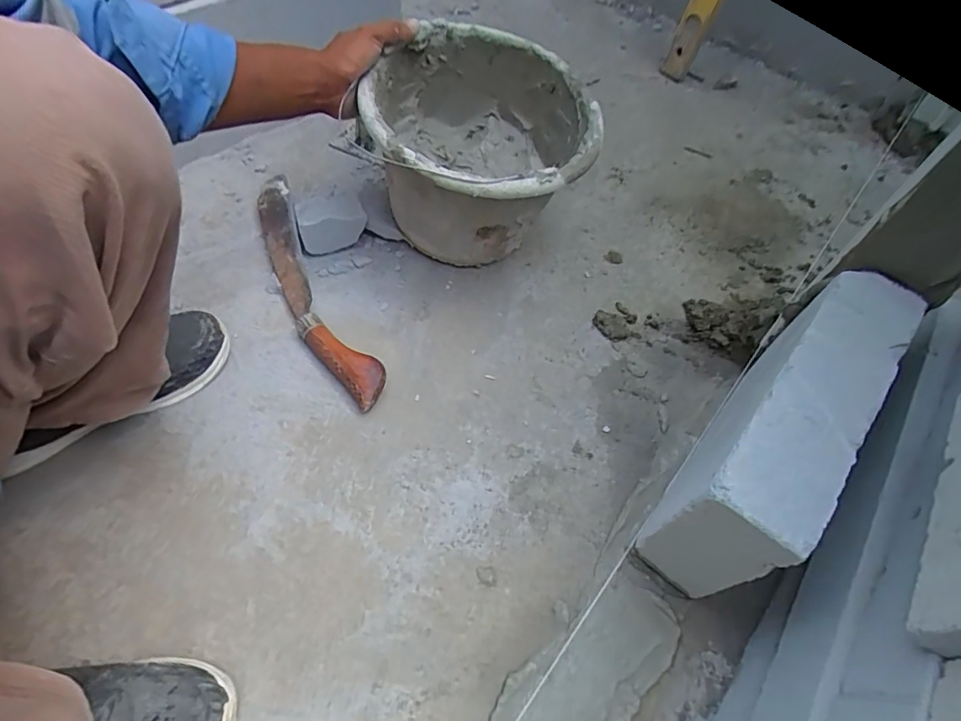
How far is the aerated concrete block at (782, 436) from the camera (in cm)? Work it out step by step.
Endpoints: (897, 284), (689, 596)
Physical size ~ 36.2 cm
Apparent size = sqrt((897 - 689)**2 + (596 - 284)**2) = 375 px
Focal length ~ 510 px
Depth = focal length * physical size / apparent size = 510 * 36.2 / 375 = 49.2 cm
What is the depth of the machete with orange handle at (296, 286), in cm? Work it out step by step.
Endpoints: (260, 190), (372, 407)
Physical size ~ 31.8 cm
Apparent size = sqrt((372 - 260)**2 + (407 - 190)**2) = 244 px
Depth = focal length * physical size / apparent size = 510 * 31.8 / 244 = 66.5 cm
